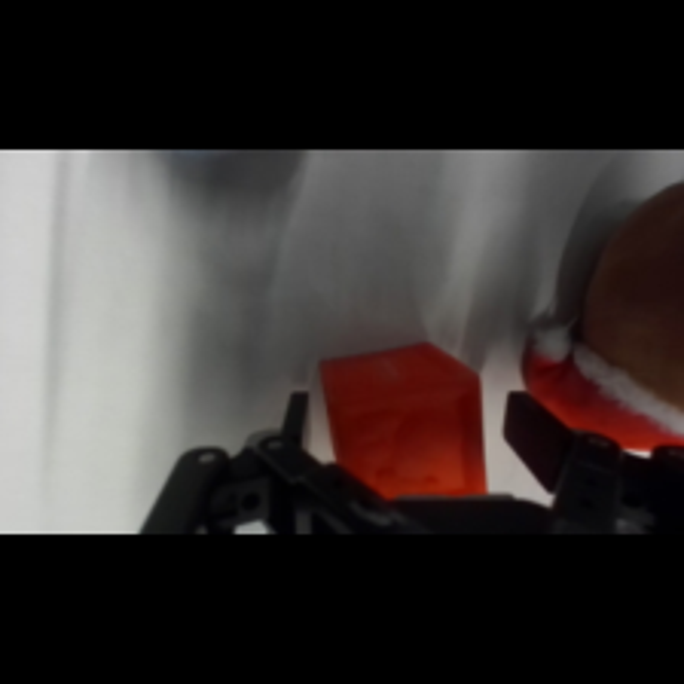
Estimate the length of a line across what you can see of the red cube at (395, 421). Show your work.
Physical span ≈ 5.5 cm
Edges: (330, 425), (479, 418)
Apparent span = sqrt((479 - 330)^2 + (425 - 418)^2) = 149 px
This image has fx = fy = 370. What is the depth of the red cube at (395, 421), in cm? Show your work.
Distance = focal length * physical span / apparent span = 370 * 5.5 / 149 = 13.7 cm
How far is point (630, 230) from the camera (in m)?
0.147
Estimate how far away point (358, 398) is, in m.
0.127
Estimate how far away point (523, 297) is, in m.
0.178
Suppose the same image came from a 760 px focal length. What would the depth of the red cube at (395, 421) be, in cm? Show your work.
Distance = focal length * physical span / apparent span = 760 * 5.5 / 149 = 28.1 cm
